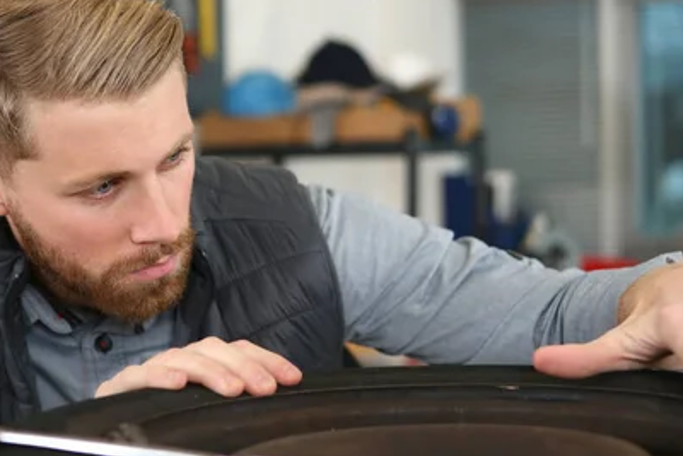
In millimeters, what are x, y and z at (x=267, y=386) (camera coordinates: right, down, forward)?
(-52, 111, 860)

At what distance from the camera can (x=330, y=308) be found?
1.37 meters

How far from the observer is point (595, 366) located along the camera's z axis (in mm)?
896

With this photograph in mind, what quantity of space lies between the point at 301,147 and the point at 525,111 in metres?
1.25

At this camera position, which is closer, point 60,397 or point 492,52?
point 60,397

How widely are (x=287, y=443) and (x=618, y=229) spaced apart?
13.0 feet

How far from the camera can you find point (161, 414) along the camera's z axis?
811 millimetres

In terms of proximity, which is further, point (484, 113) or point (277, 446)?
point (484, 113)

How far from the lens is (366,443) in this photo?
81 centimetres

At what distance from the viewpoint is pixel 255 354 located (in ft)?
2.94

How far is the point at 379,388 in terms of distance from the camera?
0.89 meters

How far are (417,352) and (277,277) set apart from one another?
0.63 feet

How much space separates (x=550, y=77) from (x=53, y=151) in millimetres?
3675

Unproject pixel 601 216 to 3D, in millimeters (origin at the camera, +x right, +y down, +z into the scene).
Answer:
(974, -45, 4618)

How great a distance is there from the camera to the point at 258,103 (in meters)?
3.85

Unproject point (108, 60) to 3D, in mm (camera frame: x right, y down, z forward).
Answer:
(-217, -155, 1149)

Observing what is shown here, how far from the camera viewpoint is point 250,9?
4.18 m

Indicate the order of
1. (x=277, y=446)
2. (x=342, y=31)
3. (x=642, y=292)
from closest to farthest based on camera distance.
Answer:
(x=277, y=446) → (x=642, y=292) → (x=342, y=31)

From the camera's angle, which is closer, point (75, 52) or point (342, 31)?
point (75, 52)

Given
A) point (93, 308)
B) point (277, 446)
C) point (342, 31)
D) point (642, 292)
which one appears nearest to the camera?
point (277, 446)

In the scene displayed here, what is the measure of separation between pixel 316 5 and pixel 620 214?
137 centimetres

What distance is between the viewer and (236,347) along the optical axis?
2.96 ft

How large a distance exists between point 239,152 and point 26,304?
263 centimetres
